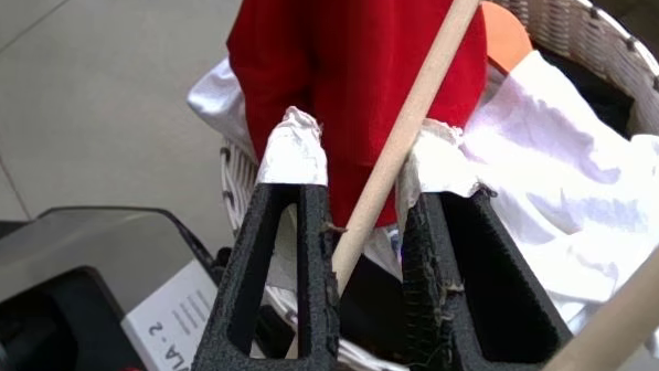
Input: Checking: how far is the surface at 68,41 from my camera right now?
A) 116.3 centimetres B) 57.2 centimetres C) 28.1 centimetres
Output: A
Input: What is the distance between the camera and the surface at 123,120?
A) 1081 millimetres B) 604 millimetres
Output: A
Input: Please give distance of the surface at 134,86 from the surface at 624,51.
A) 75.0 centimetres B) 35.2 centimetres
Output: A
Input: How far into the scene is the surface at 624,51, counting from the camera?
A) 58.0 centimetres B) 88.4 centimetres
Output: A
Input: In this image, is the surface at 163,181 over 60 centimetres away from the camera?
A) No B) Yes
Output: B
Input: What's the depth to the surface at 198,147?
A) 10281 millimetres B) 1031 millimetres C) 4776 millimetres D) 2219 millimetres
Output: B
